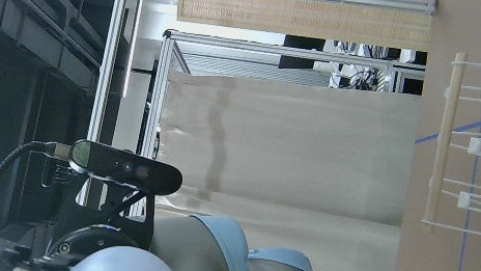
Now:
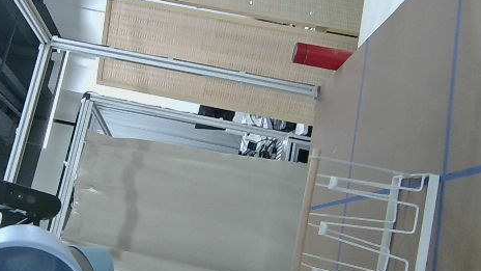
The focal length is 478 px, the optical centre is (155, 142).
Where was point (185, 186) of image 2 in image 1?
[275, 124]
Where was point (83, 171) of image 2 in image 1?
[167, 112]
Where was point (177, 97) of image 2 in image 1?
[263, 28]
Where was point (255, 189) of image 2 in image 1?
[354, 124]
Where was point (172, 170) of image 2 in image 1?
[261, 108]
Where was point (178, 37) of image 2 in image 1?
out of view
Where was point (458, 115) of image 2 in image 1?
out of view
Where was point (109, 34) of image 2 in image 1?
out of view
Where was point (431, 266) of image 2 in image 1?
out of view
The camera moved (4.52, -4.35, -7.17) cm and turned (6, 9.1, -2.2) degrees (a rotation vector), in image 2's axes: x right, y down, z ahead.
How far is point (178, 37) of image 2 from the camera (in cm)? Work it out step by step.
Same point in image 1: out of view, so can't triangulate
Estimated depth ≈ 202.8 cm
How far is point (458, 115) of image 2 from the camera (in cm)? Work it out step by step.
Same point in image 1: out of view, so can't triangulate
Estimated depth ≈ 70.4 cm
